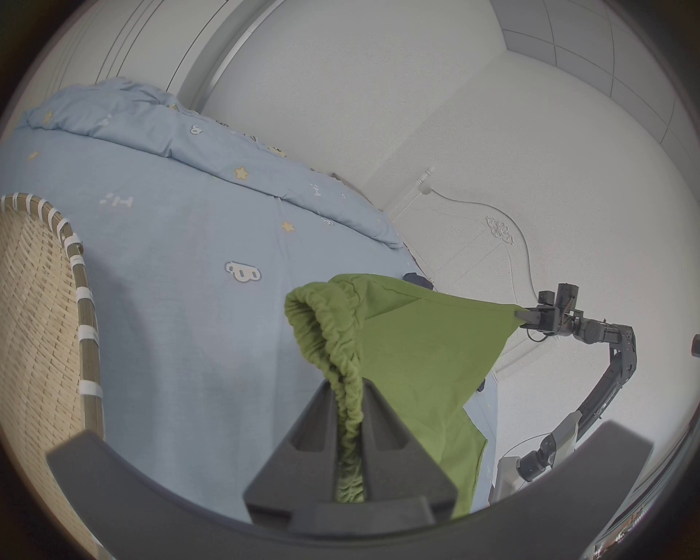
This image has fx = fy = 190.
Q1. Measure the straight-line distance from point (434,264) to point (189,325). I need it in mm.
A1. About 1300 millimetres.

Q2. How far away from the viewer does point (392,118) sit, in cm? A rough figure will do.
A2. 132 centimetres, roughly.

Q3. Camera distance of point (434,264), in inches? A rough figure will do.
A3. I'd say 48 inches.

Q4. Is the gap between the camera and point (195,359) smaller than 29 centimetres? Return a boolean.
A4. true

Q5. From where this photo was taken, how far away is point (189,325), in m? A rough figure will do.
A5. It's roughly 0.15 metres from the lens.

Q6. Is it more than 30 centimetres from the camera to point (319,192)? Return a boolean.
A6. true

